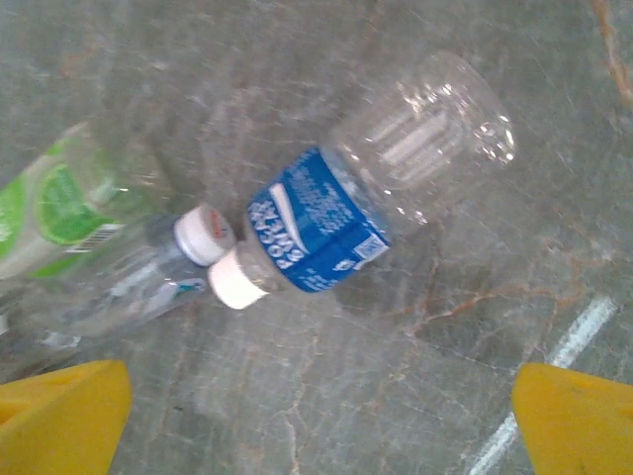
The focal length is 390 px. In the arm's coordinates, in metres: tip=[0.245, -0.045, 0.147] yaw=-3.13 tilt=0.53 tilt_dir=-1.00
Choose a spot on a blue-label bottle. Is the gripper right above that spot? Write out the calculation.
Blue-label bottle: pixel (326, 223)
Going straight down, the gripper lands at: (391, 292)
Error right in the image: about -0.020 m
Error up in the image: about 0.040 m
Image right, in the arm's axes = (cos(yaw), sin(yaw)) = (cos(-3.13), sin(-3.13)) = (-1.000, -0.012)
Image up, in the arm's axes = (-sin(yaw), cos(yaw)) = (0.012, -1.000)
Move = error right * image right + error up * image up = -0.020 * (-1.000, -0.012) + 0.040 * (0.012, -1.000) = (0.020, -0.040) m
Goal = tip + move = (0.245, -0.045) + (0.020, -0.040) = (0.265, -0.085) m
Distance to move = sqrt(0.020^2 + (-0.040)^2) = 0.045 m
Lined up (within 0.02 m)? 0.045 >= 0.02, so no
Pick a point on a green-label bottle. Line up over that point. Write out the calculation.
Green-label bottle: pixel (59, 198)
Going straight down, the gripper lands at: (391, 292)
Error right in the image: about -0.175 m
Error up in the image: about 0.055 m
Image right, in the arm's axes = (cos(yaw), sin(yaw)) = (cos(-3.13), sin(-3.13)) = (-1.000, -0.012)
Image up, in the arm's axes = (-sin(yaw), cos(yaw)) = (0.012, -1.000)
Move = error right * image right + error up * image up = -0.175 * (-1.000, -0.012) + 0.055 * (0.012, -1.000) = (0.176, -0.053) m
Goal = tip + move = (0.245, -0.045) + (0.176, -0.053) = (0.421, -0.098) m
Distance to move = sqrt(0.176^2 + (-0.053)^2) = 0.184 m
Lined up to begin with (within 0.02 m)? 0.184 >= 0.02, so no
